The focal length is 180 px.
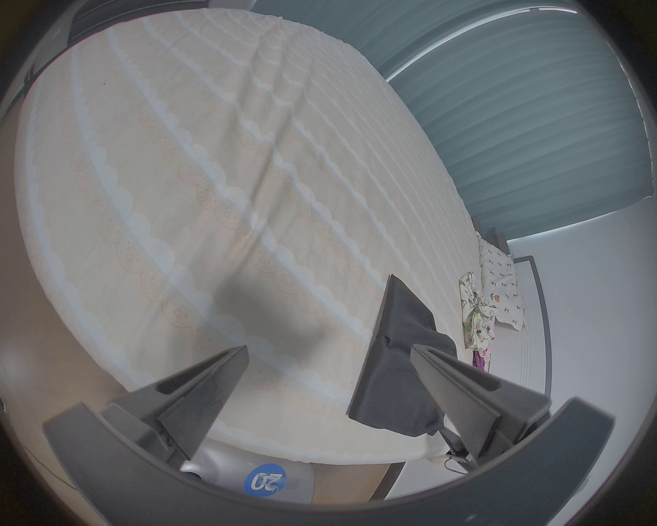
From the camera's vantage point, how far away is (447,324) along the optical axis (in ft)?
1.290

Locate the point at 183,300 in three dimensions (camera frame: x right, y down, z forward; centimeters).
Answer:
(-10.1, 2.6, 10.2)

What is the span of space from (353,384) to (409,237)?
0.902 ft

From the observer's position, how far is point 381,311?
23.2cm

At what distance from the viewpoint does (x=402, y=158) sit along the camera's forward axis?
0.422 metres

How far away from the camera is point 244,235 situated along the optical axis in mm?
140

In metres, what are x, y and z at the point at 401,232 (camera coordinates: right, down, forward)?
(0.138, -0.057, 0.312)

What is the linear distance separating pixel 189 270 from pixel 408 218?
1.221ft

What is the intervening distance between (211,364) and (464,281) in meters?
0.709

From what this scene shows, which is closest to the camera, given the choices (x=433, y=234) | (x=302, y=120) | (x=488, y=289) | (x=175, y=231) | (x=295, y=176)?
(x=175, y=231)

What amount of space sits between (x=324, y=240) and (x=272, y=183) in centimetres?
8.1

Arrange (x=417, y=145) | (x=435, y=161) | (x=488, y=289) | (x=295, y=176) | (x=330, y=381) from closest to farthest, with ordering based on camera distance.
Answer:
(x=330, y=381), (x=295, y=176), (x=417, y=145), (x=435, y=161), (x=488, y=289)

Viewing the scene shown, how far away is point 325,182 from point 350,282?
128mm

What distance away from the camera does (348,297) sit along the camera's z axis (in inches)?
7.91

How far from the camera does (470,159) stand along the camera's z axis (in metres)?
1.038

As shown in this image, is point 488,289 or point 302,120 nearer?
point 302,120

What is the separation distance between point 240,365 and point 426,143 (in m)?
1.125

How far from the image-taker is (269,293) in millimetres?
144

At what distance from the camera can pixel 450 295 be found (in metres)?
0.439

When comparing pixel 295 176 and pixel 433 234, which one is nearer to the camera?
pixel 295 176

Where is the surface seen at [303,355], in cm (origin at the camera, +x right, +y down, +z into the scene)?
(-2.2, 8.4, 15.0)

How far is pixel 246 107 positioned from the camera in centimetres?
15.8

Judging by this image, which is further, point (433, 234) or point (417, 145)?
point (417, 145)
